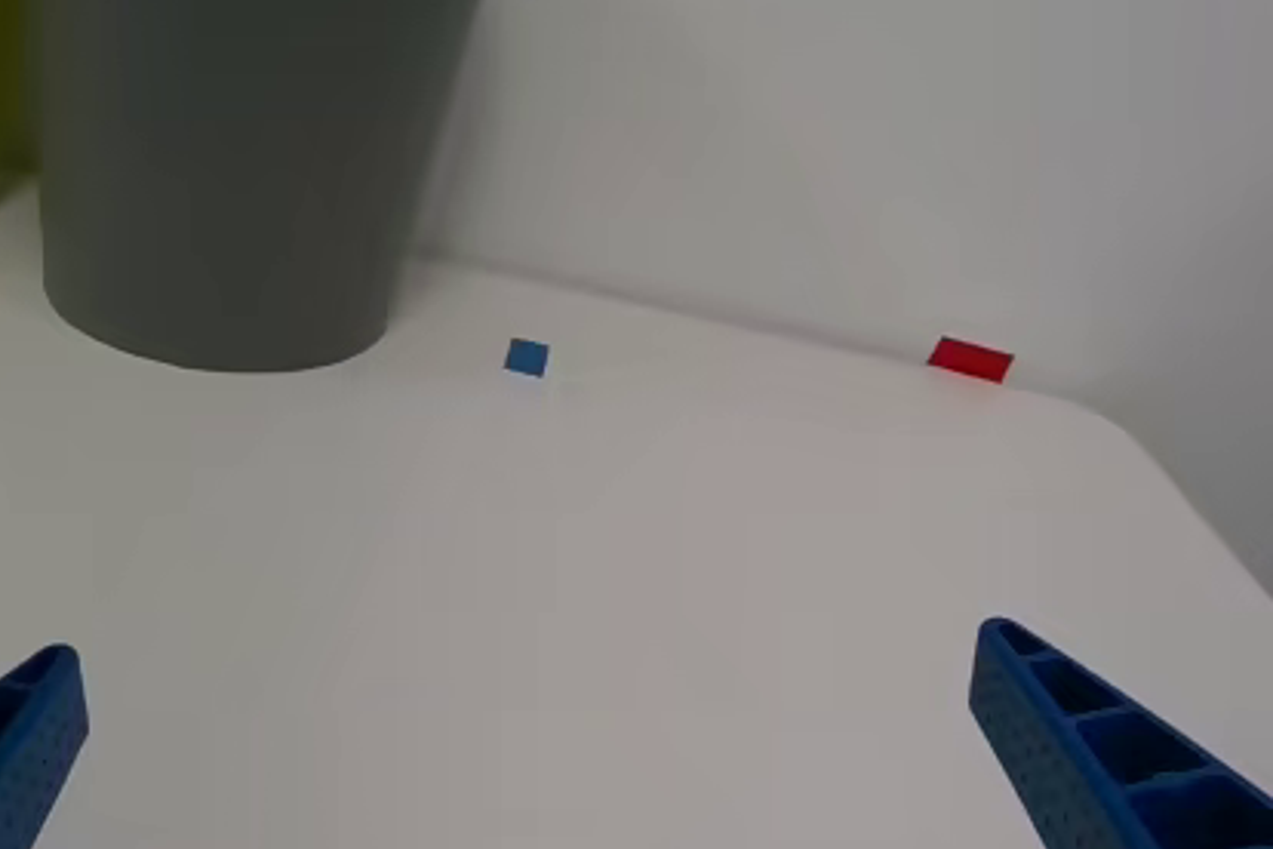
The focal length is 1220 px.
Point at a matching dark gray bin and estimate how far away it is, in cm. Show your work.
Position in the image: (244, 66)
Endpoints: (32, 34), (441, 121)
Size in the image = sqrt((441 - 32)**2 + (121 - 34)**2) = 418 px
True size ~ 16.4 cm
Distance from the camera = focal length * true size / size in the image = 1220 * 16.4 / 418 = 47.9 cm
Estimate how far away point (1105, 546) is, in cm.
52.9
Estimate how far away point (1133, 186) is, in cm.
64.2
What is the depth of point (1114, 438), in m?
0.651
